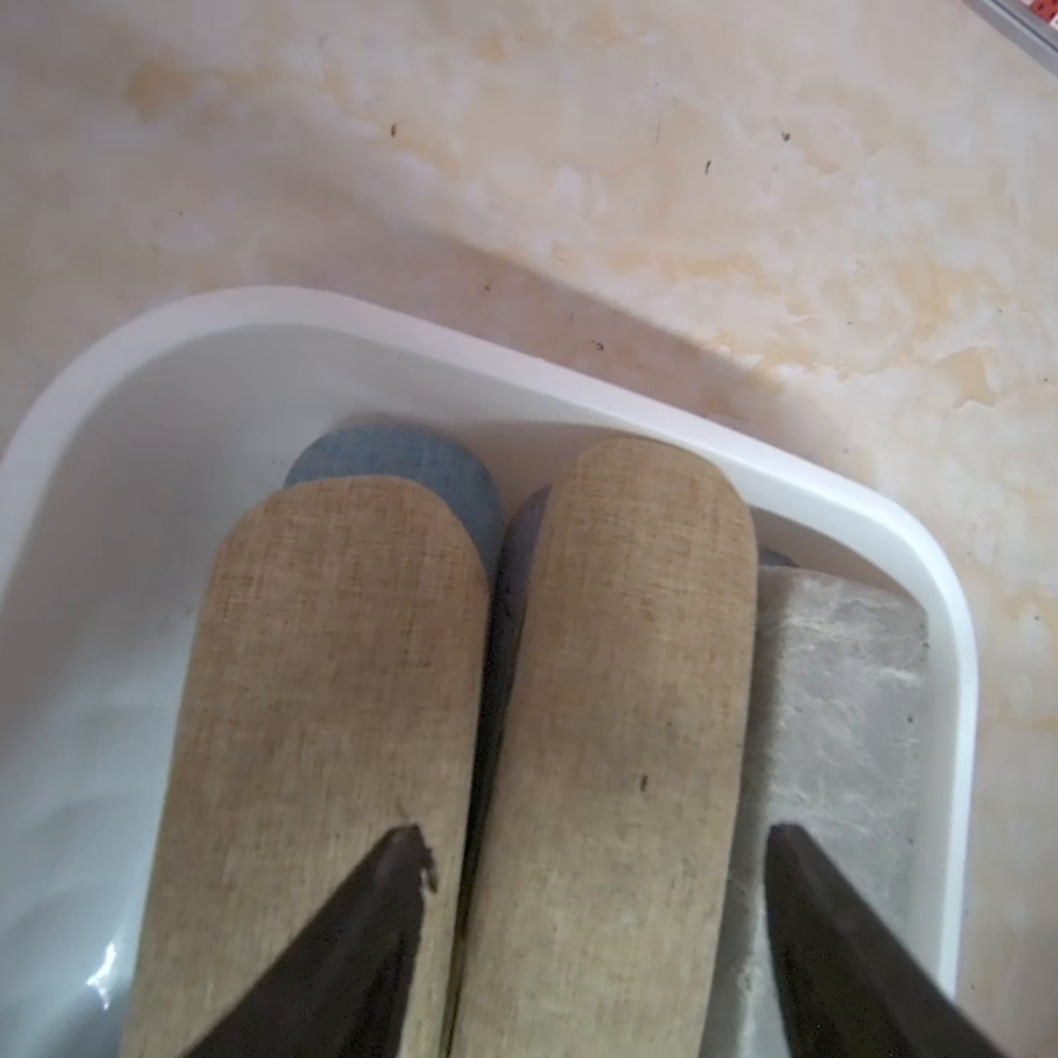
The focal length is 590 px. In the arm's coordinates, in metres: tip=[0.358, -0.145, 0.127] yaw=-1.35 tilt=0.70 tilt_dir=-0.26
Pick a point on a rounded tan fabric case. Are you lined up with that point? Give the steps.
Rounded tan fabric case: at (634, 686)
Where the gripper would land if lowered vertically: (529, 798)
Gap right in the picture ≈ 0.024 m
Gap up in the picture ≈ 0.021 m
Picture right, in the arm's axes = (cos(yaw), sin(yaw)) = (cos(-1.35), sin(-1.35)) = (0.219, -0.976)
Picture up, in the arm's axes = (-sin(yaw), cos(yaw)) = (0.976, 0.219)
Move = gap right · picture right + gap up · picture up = 0.024 · (0.219, -0.976) + 0.021 · (0.976, 0.219) = (0.026, -0.019) m
Goal = tip + move = (0.358, -0.145) + (0.026, -0.019) = (0.384, -0.164) m
Length of the move = √(0.026² + (-0.019)²) = 0.032 m
Lined up (within 0.02 m)? 0.032 ≥ 0.02, so no
